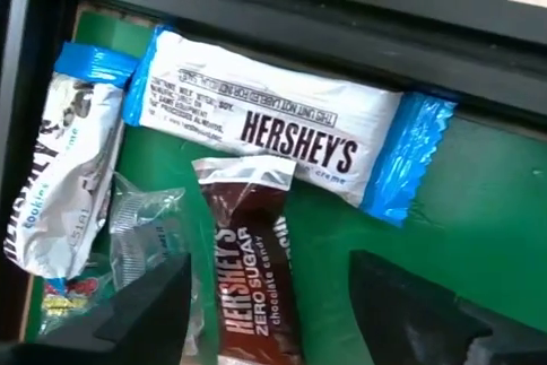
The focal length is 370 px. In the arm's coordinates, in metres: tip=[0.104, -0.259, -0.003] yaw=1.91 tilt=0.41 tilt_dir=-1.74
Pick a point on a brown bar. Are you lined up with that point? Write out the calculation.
Brown bar: at (253, 287)
Where the gripper would land: (279, 266)
Offset right in the image ≈ -0.007 m
Offset up in the image ≈ -0.007 m
Image right, in the arm's axes = (cos(yaw), sin(yaw)) = (cos(1.91), sin(1.91)) = (-0.333, 0.943)
Image up, in the arm's axes = (-sin(yaw), cos(yaw)) = (-0.943, -0.333)
Move = offset right × image right + offset up × image up = -0.007 × (-0.333, 0.943) + (-0.007) × (-0.943, -0.333) = (0.009, -0.004) m
New position = tip + move = (0.104, -0.259) + (0.009, -0.004) = (0.113, -0.263) m
Distance to move = √(0.009² + (-0.004)²) = 0.010 m
Lined up (within 0.02 m)? 0.010 < 0.02, so yes
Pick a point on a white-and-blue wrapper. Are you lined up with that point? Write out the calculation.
White-and-blue wrapper: at (68, 170)
Where the gripper would land: (279, 266)
Offset right in the image ≈ -0.072 m
Offset up in the image ≈ 0.028 m
Image right, in the arm's axes = (cos(yaw), sin(yaw)) = (cos(1.91), sin(1.91)) = (-0.333, 0.943)
Image up, in the arm's axes = (-sin(yaw), cos(yaw)) = (-0.943, -0.333)
Move = offset right × image right + offset up × image up = -0.072 × (-0.333, 0.943) + 0.028 × (-0.943, -0.333) = (-0.002, -0.077) m
New position = tip + move = (0.104, -0.259) + (-0.002, -0.077) = (0.102, -0.336) m
Distance to move = √((-0.002)² + (-0.077)²) = 0.077 m
Lined up (within 0.02 m)? 0.077 ≥ 0.02, so no
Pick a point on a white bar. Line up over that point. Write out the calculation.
White bar: at (263, 119)
Where the gripper would land: (279, 266)
Offset right in the image ≈ -0.004 m
Offset up in the image ≈ 0.043 m
Image right, in the arm's axes = (cos(yaw), sin(yaw)) = (cos(1.91), sin(1.91)) = (-0.333, 0.943)
Image up, in the arm's axes = (-sin(yaw), cos(yaw)) = (-0.943, -0.333)
Move = offset right × image right + offset up × image up = -0.004 × (-0.333, 0.943) + 0.043 × (-0.943, -0.333) = (-0.039, -0.018) m
New position = tip + move = (0.104, -0.259) + (-0.039, -0.018) = (0.065, -0.277) m
Distance to move = √((-0.039)² + (-0.018)²) = 0.043 m
Already lined up (within 0.02 m)? 0.043 ≥ 0.02, so no
